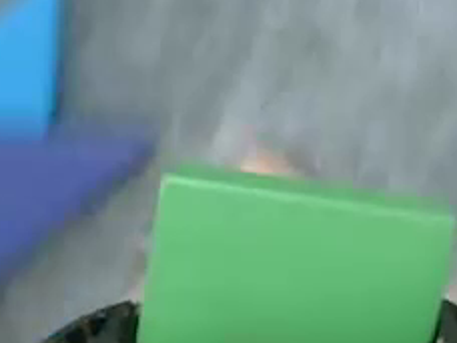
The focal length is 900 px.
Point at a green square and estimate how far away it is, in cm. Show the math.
Location: (293, 289)
Opposite edges: (144, 302), (428, 342)
Span in the image = √((428 − 144)² + (342 − 302)²) = 287 px
True span ≈ 3.7 cm
Distance from the camera = focal length × true span ÷ span in the image = 900 × 3.7 ÷ 287 = 11.6 cm
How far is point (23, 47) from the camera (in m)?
0.186
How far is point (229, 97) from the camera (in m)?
0.200
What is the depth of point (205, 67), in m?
0.198
